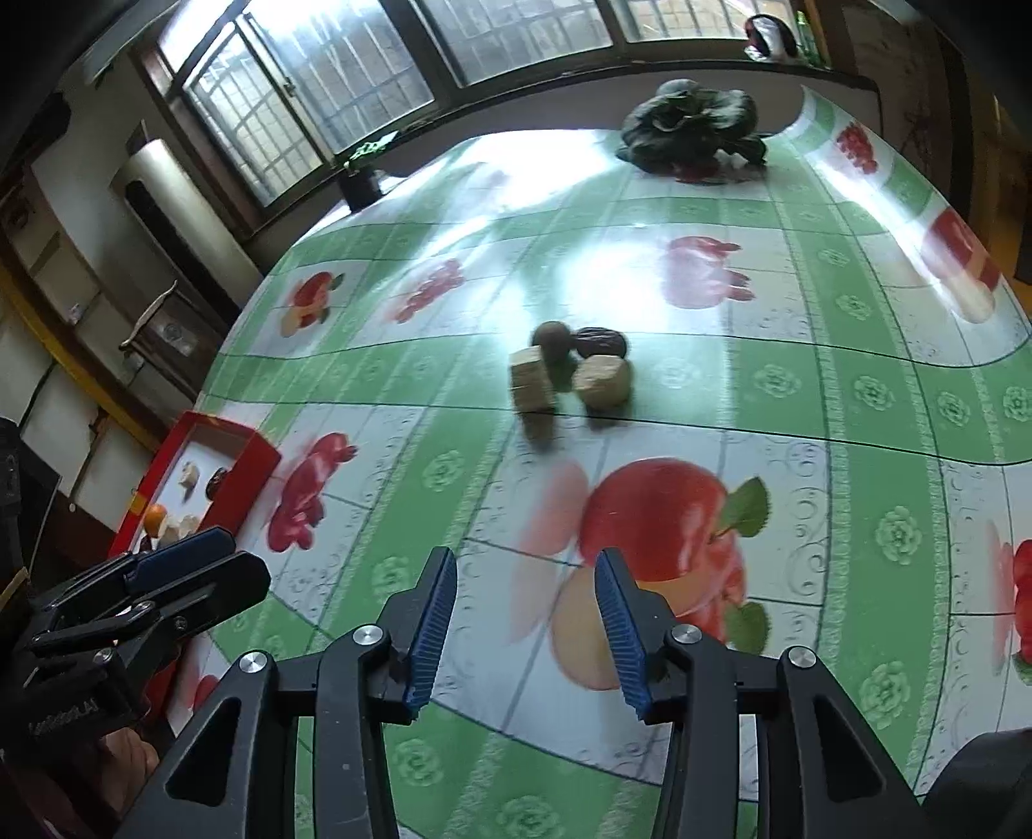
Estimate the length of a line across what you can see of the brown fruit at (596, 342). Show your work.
True size ≈ 2.6 cm
Endpoints: (574, 342), (627, 342)
Size in the image = 627 − 574 = 53 px
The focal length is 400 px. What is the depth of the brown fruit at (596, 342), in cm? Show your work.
Distance from the camera = focal length × true size / size in the image = 400 × 2.6 / 53 = 19.6 cm
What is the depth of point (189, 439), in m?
0.373
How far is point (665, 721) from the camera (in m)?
0.063
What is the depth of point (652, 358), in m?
0.187
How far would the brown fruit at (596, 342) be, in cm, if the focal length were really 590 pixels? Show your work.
Distance from the camera = focal length × true size / size in the image = 590 × 2.6 / 53 = 28.9 cm
